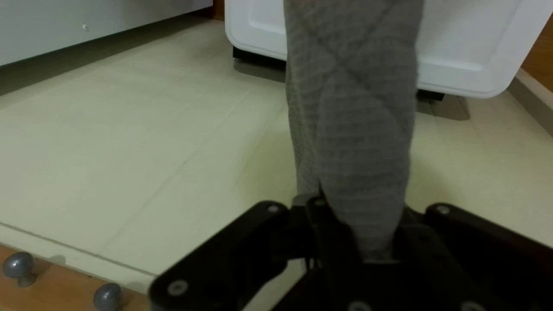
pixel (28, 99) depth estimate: 22.3 inches
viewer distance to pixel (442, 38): 22.9 inches
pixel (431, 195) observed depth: 19.5 inches
